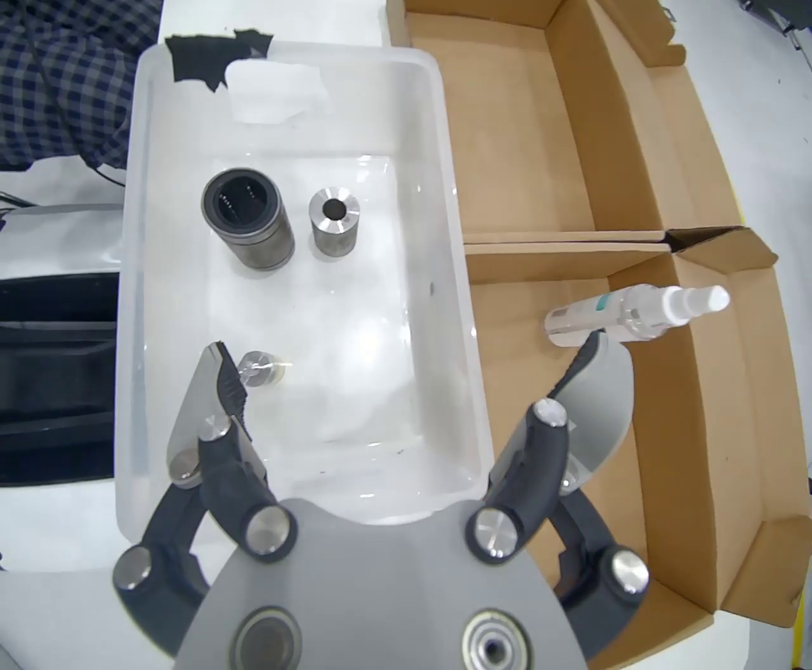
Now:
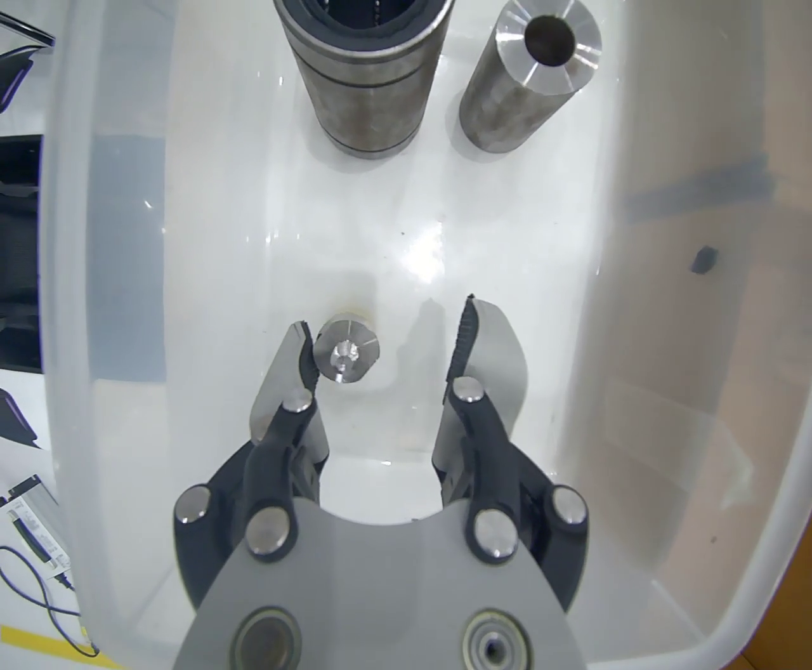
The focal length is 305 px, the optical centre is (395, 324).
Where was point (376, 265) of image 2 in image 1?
[280, 327]
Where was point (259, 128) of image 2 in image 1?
[202, 263]
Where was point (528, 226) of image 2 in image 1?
[366, 290]
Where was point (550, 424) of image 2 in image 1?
[410, 404]
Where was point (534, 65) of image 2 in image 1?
[328, 221]
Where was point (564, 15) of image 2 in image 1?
[339, 198]
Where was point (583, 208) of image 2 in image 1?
[395, 275]
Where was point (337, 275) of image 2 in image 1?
[256, 337]
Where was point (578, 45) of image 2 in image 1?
[348, 209]
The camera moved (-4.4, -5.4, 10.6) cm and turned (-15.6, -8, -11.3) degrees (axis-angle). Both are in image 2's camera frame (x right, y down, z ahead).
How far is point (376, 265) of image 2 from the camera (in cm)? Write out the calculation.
Match in image 1: (280, 327)
Lens distortion: small
With the camera's turn undone = (280, 327) rotated by (15.6, 8, 11.3) degrees = (332, 225)
Shift in x = 332 - 376 = -44 px
Pixels from centre = 332 - 395 = -63 px
Depth = (focal length * move right - pixels from centre * move ahead) / shift = (305 * (-4.4) - (-63) * 10.6) / (-44) = (-1342 - (-667.8)) / (-44) = -674.2 / (-44) = 15.3 cm
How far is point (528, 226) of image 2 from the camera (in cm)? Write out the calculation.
Match in image 1: (366, 290)
Lens distortion: small
With the camera's turn undone = (366, 290) rotated by (15.6, 8, 11.3) degrees = (424, 200)
Shift in x = 424 - 528 = -104 px
Pixels from centre = 424 - 395 = 29 px
Depth = (focal length * move right - pixels from centre * move ahead) / shift = (305 * (-4.4) - 29 * 10.6) / (-104) = (-1342 - 307.4) / (-104) = -1649.4 / (-104) = 15.9 cm
